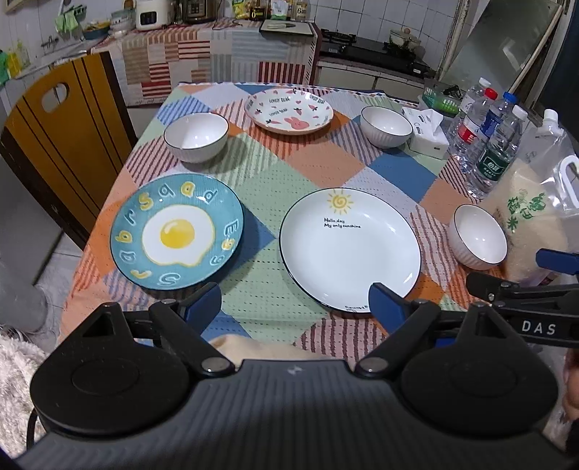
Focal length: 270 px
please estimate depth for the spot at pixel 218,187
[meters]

Approximately 0.397 meters.

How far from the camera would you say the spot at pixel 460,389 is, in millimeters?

Looks like 44 millimeters.

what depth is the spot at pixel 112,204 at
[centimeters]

Its depth is about 38.8 centimeters.

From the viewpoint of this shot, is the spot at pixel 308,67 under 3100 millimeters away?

yep

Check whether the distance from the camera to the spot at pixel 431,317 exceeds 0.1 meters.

nope

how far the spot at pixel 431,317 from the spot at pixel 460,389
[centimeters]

It comes to 3.7 centimeters.

